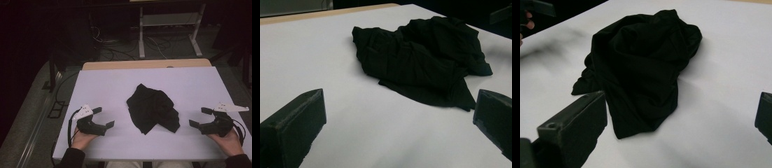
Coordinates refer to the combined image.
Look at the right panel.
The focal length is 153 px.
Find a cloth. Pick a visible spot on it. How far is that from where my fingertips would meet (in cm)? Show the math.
Where the fingertips would meet: pixel (677, 92), depth ≈ 11.2 cm
Cloth: pixel (640, 66), depth ≈ 16.9 cm
Forward = object depth − fingertip depth = 16.9 − 11.2 = 5.7 cm
Right of the fingertips ≈ -3.7 cm
Down from the fingertips ≈ -2.6 cm
Total distance = √(forward² + right² + down²) = √(5.7² + (-3.7)² + (-2.6)²) = 7.3 cm
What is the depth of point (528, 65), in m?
0.34
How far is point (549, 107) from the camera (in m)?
0.23
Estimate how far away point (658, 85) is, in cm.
17.3
